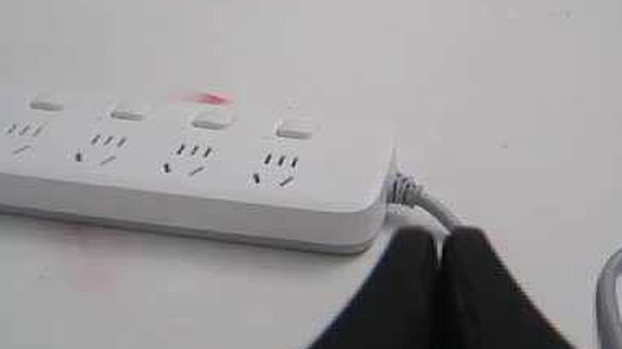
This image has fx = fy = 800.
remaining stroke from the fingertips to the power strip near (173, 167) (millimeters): 245
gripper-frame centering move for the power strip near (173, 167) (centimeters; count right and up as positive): -11.8, -8.7
